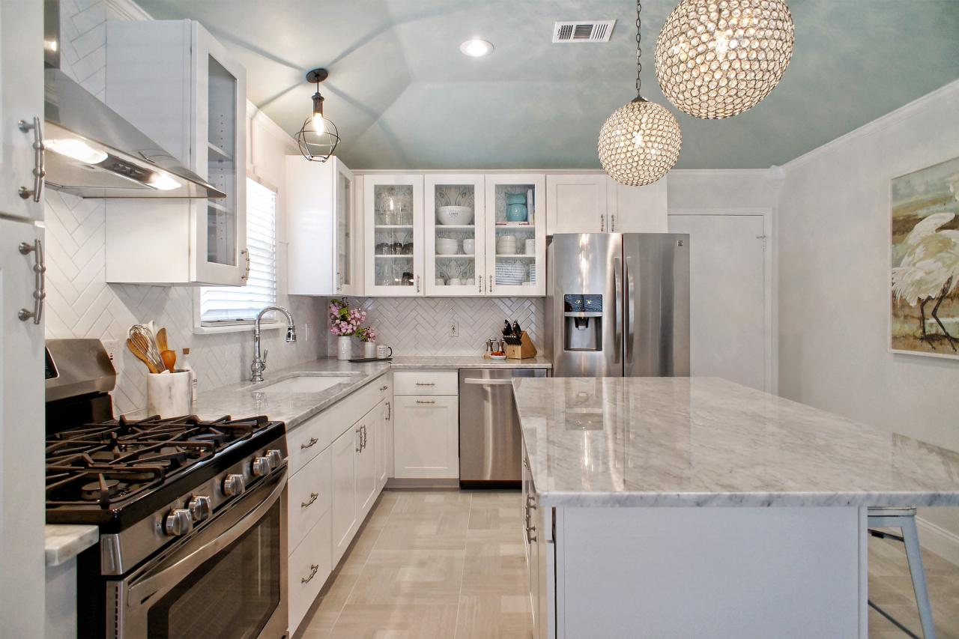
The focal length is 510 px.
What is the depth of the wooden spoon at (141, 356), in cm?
173.0
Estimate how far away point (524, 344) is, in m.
3.94
